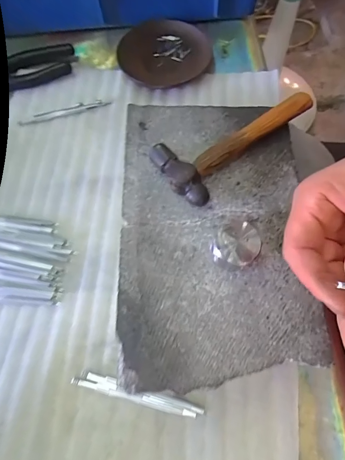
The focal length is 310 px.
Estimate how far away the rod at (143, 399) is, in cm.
25.3
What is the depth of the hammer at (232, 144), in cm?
27.4
